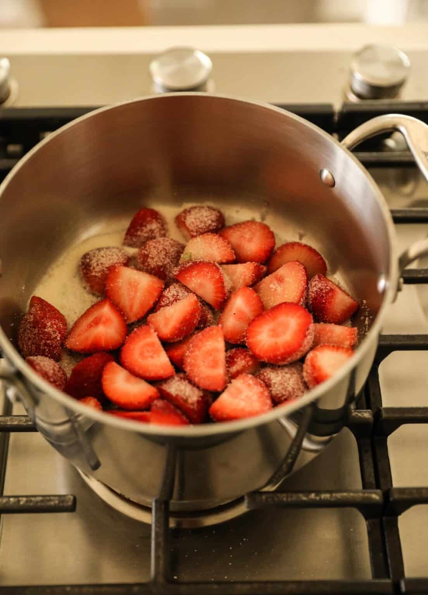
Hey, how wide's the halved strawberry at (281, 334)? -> about 2.9cm
